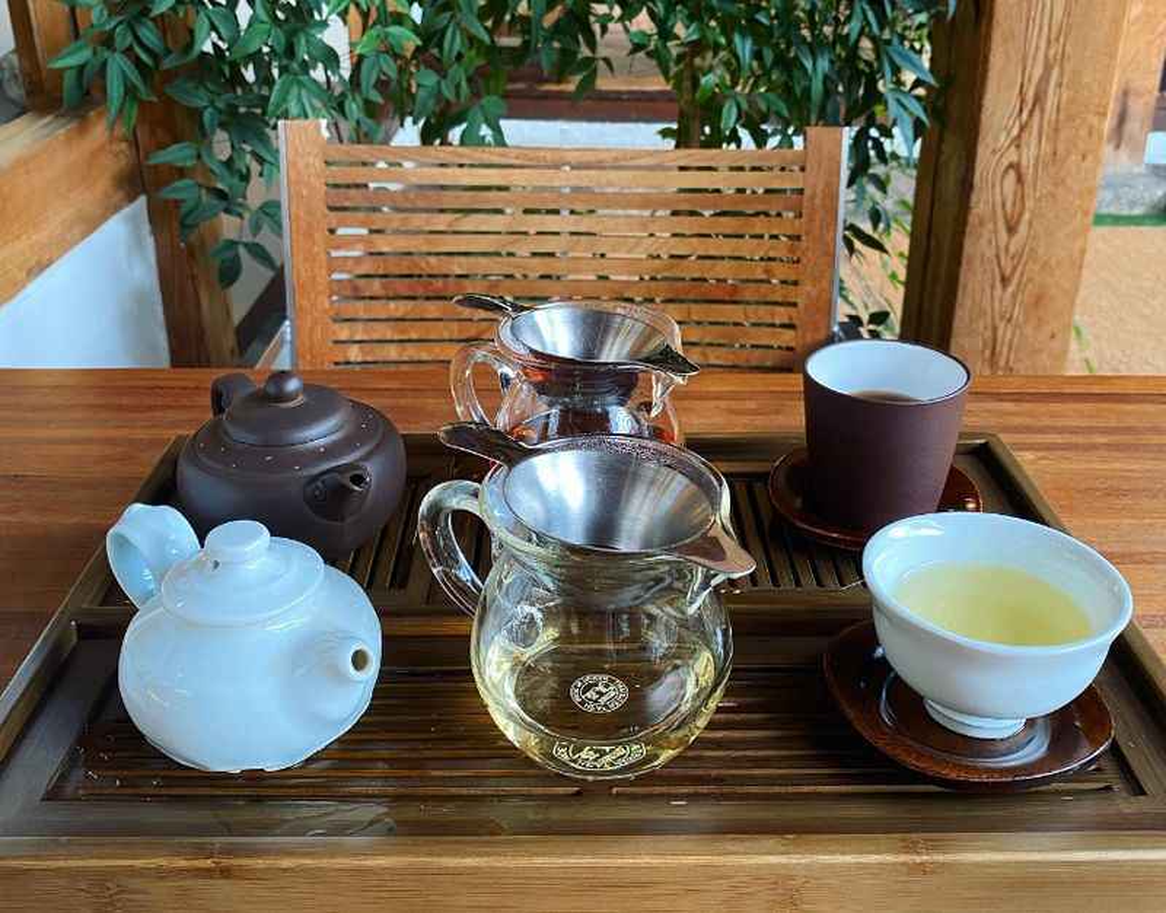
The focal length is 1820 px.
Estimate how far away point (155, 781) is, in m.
0.583
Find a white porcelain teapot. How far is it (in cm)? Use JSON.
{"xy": [239, 642], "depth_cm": 57.1}
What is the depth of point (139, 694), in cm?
57.8
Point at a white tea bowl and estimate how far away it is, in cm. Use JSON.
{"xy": [988, 665], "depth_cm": 55.8}
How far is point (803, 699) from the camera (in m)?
0.624
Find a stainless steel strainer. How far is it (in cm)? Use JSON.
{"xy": [614, 496], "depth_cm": 59.9}
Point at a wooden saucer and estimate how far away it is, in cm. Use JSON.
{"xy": [948, 747], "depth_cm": 58.5}
